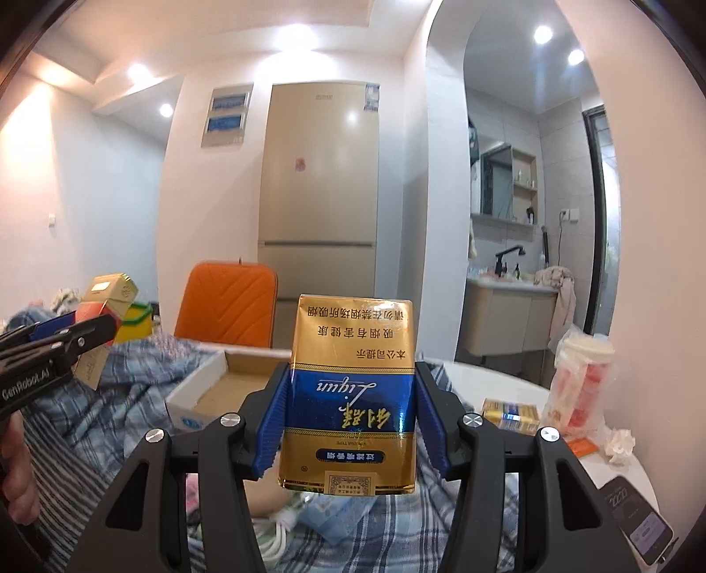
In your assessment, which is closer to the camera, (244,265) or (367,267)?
(244,265)

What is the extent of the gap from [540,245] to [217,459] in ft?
7.620

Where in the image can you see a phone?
(640, 529)

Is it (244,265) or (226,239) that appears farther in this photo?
(226,239)

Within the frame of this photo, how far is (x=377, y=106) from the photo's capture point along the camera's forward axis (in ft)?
3.416

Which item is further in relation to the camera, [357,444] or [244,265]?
[244,265]

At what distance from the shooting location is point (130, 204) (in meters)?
2.205

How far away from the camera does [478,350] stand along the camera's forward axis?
1.394 m

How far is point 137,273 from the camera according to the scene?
2.477m

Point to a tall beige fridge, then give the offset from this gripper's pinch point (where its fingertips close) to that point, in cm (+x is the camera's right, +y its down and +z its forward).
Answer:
(320, 176), offset (-13.9, -55.6, 95.7)

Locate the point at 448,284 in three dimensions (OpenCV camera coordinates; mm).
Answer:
(481, -66, 1301)

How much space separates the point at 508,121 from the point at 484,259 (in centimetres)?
119.9

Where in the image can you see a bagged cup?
[580, 379]

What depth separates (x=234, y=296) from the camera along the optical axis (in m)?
0.635

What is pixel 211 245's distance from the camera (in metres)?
1.571

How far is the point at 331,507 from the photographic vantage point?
16.8cm

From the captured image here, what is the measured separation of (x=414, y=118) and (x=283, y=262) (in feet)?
3.784

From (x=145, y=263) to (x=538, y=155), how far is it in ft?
13.986

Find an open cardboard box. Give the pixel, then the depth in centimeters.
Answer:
(230,379), 40.9 centimeters

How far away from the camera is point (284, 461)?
90 millimetres

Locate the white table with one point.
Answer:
(499, 384)

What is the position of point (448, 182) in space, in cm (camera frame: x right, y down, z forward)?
(48.1, -57.4, 120.8)
